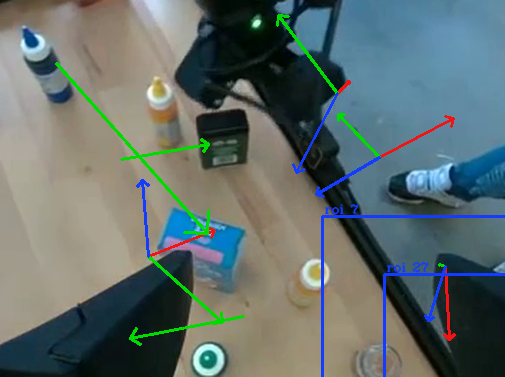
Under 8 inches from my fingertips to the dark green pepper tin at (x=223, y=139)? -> no
